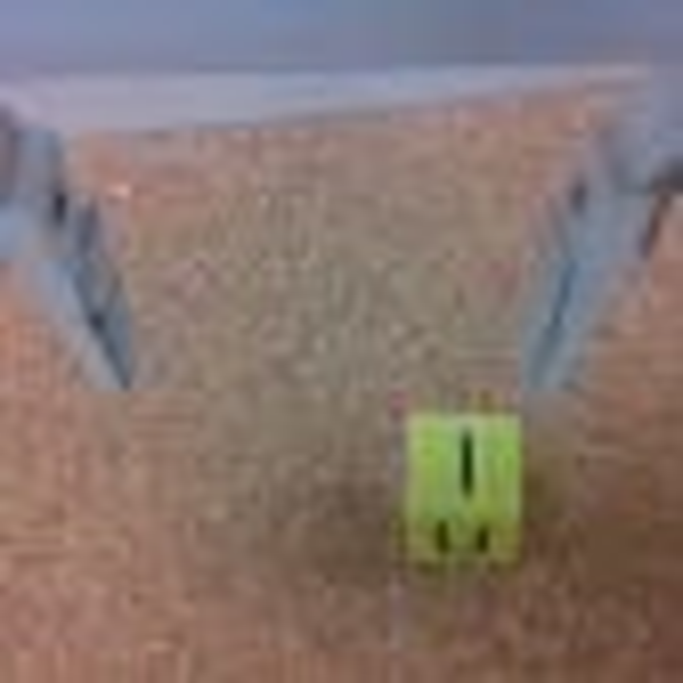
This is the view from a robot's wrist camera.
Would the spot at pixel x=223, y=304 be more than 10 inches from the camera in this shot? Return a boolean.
True
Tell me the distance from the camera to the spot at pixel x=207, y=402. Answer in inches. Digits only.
12.4
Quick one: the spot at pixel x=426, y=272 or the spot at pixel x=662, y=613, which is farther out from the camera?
spot at pixel x=426, y=272
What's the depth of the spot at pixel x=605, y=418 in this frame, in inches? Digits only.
11.8
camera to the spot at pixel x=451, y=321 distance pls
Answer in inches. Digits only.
13.0
